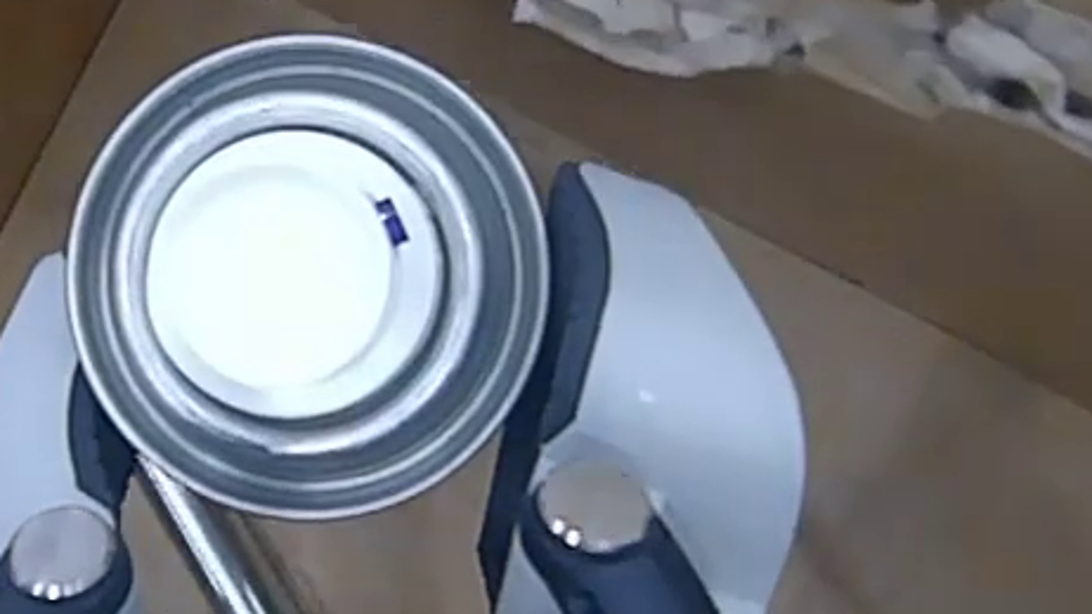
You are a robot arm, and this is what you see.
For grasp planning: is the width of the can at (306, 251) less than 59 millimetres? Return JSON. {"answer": true}
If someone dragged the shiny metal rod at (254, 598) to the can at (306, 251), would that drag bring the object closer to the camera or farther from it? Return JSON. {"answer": "closer"}
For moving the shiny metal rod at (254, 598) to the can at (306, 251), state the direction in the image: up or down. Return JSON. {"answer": "up"}
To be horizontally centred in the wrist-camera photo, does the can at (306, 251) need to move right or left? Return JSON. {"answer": "right"}
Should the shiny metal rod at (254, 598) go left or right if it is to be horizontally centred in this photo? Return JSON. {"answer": "right"}
